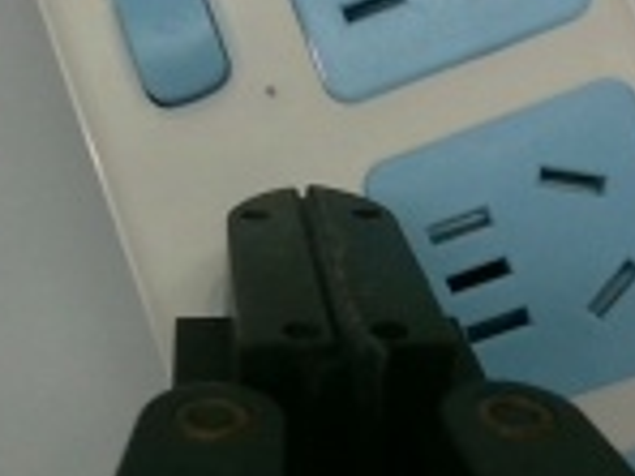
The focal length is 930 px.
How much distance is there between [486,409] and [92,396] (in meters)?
0.090

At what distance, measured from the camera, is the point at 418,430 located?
0.250 ft

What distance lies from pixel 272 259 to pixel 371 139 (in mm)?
35

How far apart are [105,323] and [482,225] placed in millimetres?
65

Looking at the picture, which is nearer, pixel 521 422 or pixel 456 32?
pixel 521 422

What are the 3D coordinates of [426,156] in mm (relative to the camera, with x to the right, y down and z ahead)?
(13, -10, 115)

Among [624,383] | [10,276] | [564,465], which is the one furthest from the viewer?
[10,276]

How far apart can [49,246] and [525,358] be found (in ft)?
0.253

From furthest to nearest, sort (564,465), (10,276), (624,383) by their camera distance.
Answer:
(10,276) → (624,383) → (564,465)

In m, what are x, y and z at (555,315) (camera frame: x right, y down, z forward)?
(0.028, 0.009, 0.114)

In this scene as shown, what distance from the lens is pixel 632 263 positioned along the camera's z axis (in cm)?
11.4

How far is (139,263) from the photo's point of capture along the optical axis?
0.118 m

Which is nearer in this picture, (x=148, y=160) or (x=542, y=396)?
(x=542, y=396)

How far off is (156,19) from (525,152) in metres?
0.048

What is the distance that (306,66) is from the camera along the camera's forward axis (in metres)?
0.116

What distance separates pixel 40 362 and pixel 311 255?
0.078 m

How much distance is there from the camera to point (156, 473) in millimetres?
63

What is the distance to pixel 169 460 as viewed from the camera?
0.065 m

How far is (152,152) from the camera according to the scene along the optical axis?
0.118 meters

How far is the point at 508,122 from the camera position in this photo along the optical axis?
11.5 cm

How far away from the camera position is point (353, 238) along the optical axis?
0.289 ft

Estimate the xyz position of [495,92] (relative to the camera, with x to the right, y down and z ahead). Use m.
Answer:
(0.021, -0.018, 0.115)

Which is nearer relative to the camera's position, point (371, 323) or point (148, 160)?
point (371, 323)
